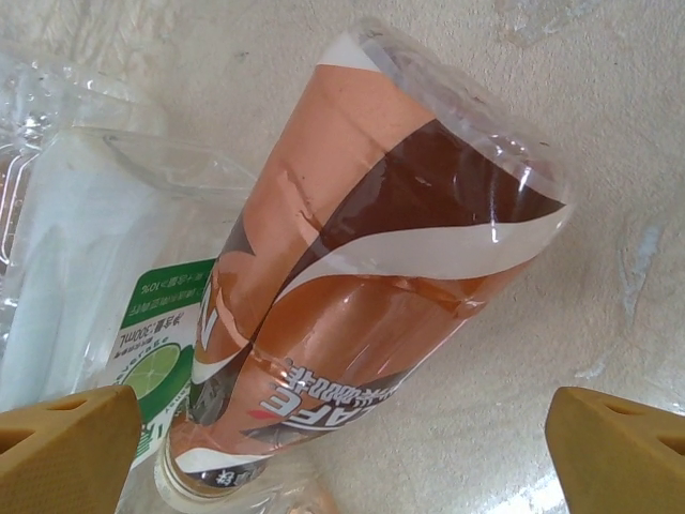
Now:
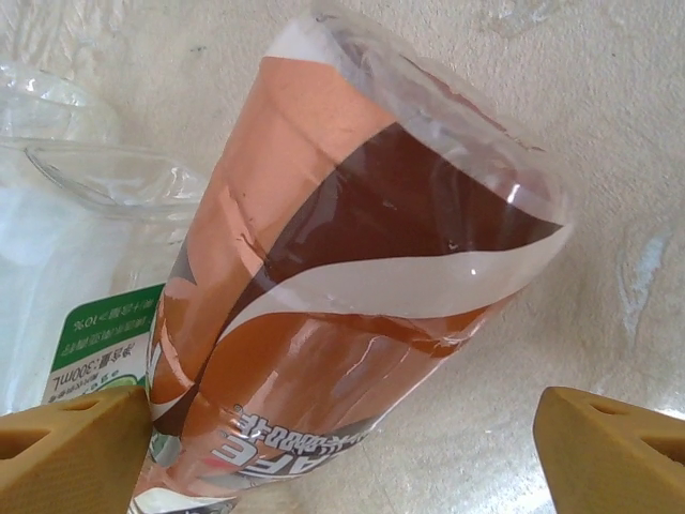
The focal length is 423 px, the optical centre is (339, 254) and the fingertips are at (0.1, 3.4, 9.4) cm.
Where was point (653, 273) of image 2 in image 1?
[650, 258]
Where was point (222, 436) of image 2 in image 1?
[271, 388]
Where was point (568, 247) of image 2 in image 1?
[574, 232]
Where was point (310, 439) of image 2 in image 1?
[348, 391]
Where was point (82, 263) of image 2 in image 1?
[149, 236]
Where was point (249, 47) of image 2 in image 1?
[288, 53]
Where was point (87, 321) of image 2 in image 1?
[152, 286]
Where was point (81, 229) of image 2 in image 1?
[149, 206]
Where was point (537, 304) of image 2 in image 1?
[545, 286]
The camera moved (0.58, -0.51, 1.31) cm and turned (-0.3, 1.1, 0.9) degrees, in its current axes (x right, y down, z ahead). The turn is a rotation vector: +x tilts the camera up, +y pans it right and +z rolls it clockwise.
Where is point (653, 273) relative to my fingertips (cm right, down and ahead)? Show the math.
In image 1: (650, 258)
Lens distortion: small
With the camera's turn undone = (650, 258) rotated by (0.3, -1.1, -0.9) degrees = (638, 251)
Shift in y = 251 - 273 = -22 px
Pixels from centre = 251 - 254 = -3 px
Depth = (focal length * move down - pixels from centre * move ahead) / shift = (423 * (-0.51) - (-3) * 1.31) / (-22) = (-215.73 - (-3.93)) / (-22) = -211.8 / (-22) = 9.6 cm
Right of the camera = (x - centre x) * depth / focal length = (653 - 339) * 9.6 / 423 = 7.1 cm
Down from the camera = (y - centre y) * depth / focal length = (273 - 254) * 9.6 / 423 = 0.4 cm
Offset = (right, down, depth) - fingertips = (7.1, 0.4, 9.6) - (0.1, 3.4, 9.4) = (7.0, -3.0, 0.2) cm
Is that point where the fingertips would close? no
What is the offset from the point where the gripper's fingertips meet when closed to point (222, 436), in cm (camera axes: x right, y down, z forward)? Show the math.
In image 1: (271, 388)
Lens distortion: small
With the camera's turn undone = (271, 388) rotated by (0.3, -1.1, -0.9) degrees = (265, 387)
Shift in y = 387 - 436 = -49 px
Pixels from centre = 387 - 254 = 133 px
Depth = (focal length * move down - pixels from centre * move ahead) / shift = (423 * (-0.51) - 133 * 1.31) / (-49) = (-215.73 - 174.23) / (-49) = -389.96 / (-49) = 8.0 cm
Right of the camera = (x - centre x) * depth / focal length = (222 - 339) * 8.0 / 423 = -2.2 cm
Down from the camera = (y - centre y) * depth / focal length = (436 - 254) * 8.0 / 423 = 3.4 cm
Offset = (right, down, depth) - fingertips = (-2.2, 3.4, 8.0) - (0.1, 3.4, 9.4) = (-2.3, 0.0, -1.4) cm
Is that point where the fingertips would close? maybe
